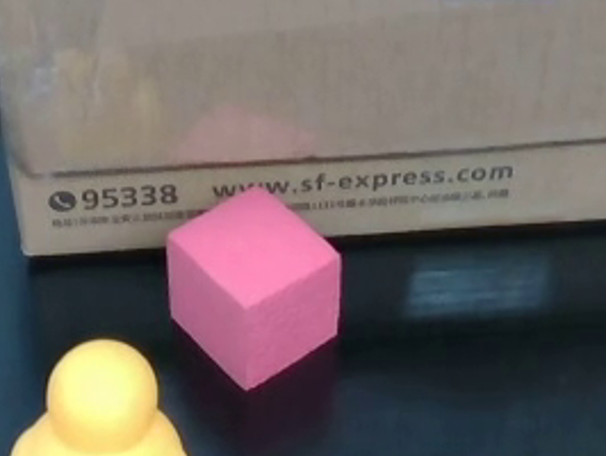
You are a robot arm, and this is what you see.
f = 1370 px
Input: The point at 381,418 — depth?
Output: 16.9in
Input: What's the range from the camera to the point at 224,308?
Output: 16.9in
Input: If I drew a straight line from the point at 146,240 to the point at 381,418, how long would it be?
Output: 4.1in
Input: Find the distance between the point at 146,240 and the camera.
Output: 18.7in
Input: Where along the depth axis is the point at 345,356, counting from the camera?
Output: 17.6in
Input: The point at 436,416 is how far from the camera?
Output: 16.9in
